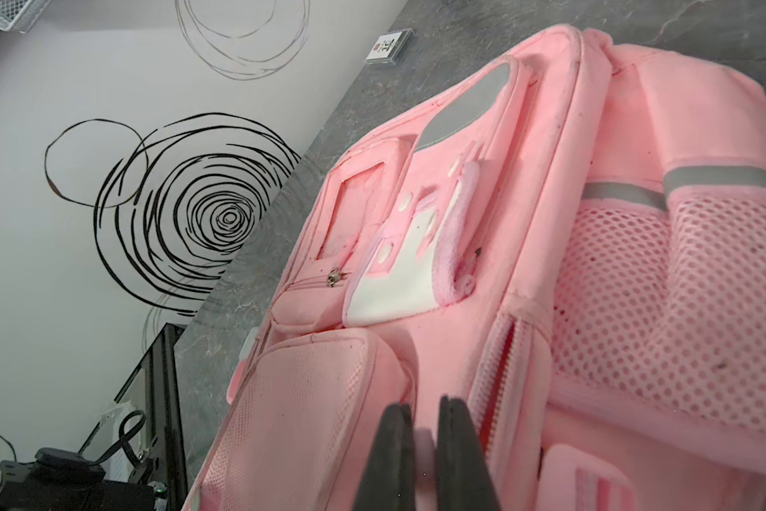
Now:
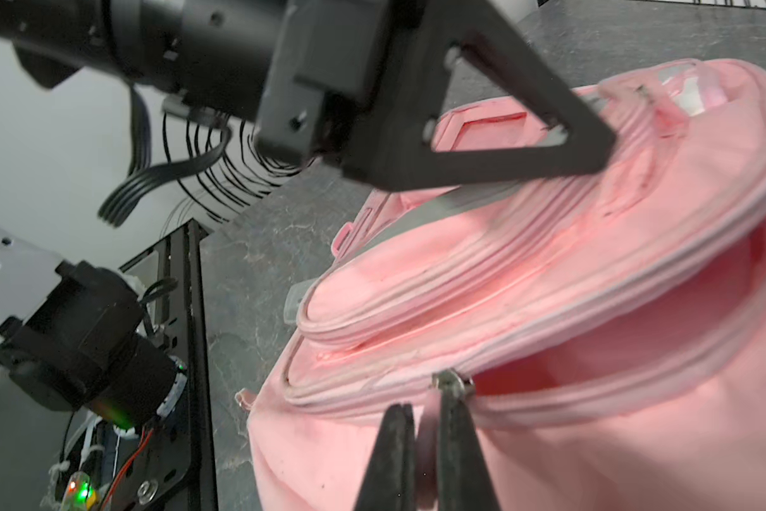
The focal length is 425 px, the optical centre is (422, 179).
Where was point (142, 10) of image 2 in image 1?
moved
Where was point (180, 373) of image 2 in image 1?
[159, 497]
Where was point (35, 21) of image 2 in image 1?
moved
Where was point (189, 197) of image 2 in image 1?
[155, 306]
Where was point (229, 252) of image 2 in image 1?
[196, 351]
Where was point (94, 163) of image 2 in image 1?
[52, 315]
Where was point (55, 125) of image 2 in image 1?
out of view
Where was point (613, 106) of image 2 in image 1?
moved
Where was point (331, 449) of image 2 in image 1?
out of view
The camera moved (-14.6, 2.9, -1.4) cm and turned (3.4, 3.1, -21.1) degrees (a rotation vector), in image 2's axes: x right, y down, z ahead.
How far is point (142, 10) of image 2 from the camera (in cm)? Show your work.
Same point in image 1: it moved, so can't triangulate
Depth by eye: about 11.6 cm
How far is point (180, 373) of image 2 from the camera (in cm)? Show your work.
Same point in image 1: (159, 497)
Lens distortion: small, but non-square pixels can throw off triangulation
Depth by eye: about 40.4 cm
